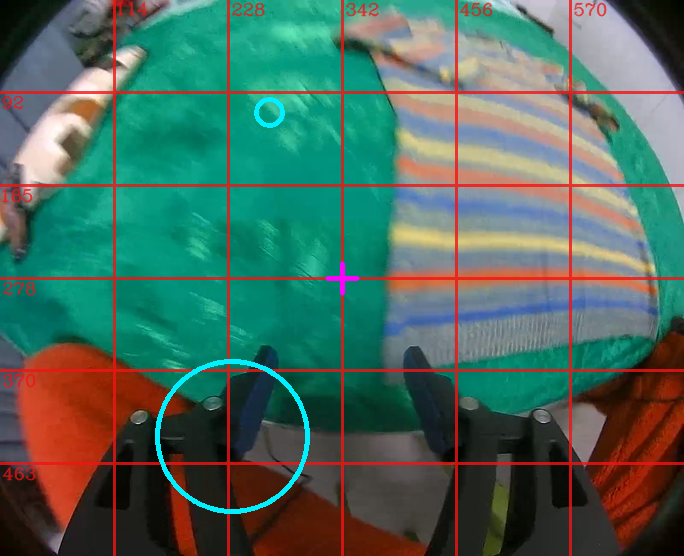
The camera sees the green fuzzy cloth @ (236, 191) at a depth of 18.1 centimetres.
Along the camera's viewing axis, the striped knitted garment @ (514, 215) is 17.5 centimetres out.
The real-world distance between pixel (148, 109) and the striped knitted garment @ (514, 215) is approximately 42.5 centimetres.
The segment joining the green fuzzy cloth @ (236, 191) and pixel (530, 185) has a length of 25.5 centimetres.
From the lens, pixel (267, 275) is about 16.2 centimetres away.
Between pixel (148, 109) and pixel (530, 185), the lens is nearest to pixel (530, 185).
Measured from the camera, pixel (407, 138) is 19.2 centimetres away.
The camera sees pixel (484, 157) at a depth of 18.9 centimetres.
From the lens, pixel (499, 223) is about 17.3 centimetres away.
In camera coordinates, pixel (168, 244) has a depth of 16.6 centimetres.
